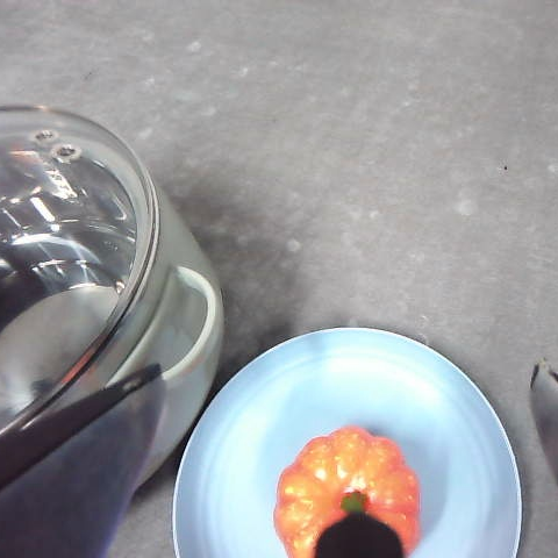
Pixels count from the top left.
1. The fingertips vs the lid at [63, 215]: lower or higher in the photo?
lower
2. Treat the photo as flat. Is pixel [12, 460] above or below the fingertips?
below
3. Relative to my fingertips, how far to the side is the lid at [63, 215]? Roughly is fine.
left 19 centimetres
